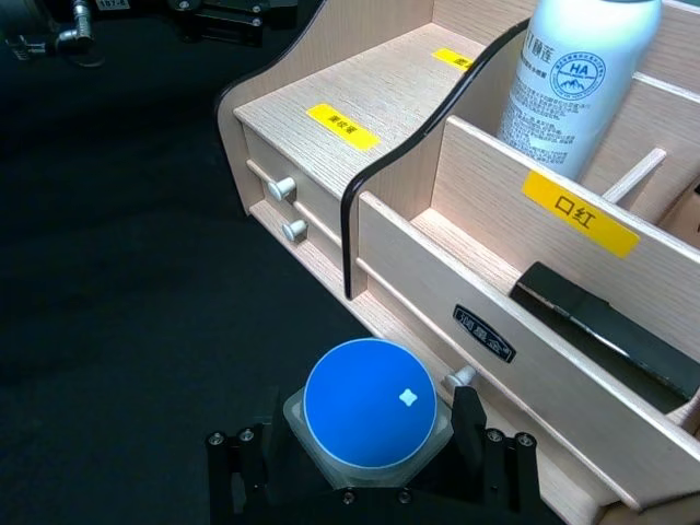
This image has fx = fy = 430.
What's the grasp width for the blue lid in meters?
0.052

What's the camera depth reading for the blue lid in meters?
0.172

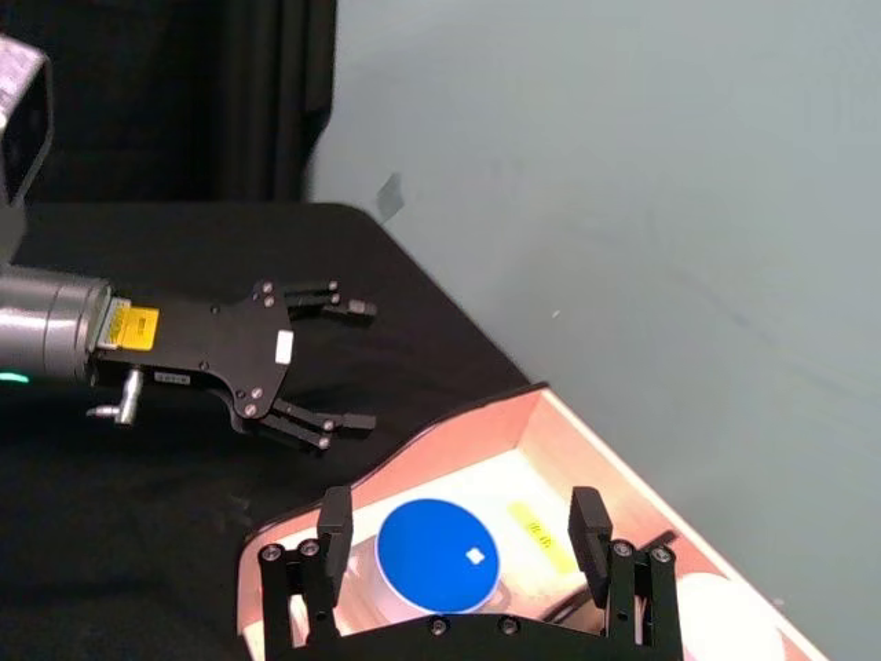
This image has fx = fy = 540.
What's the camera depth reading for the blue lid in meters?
0.220

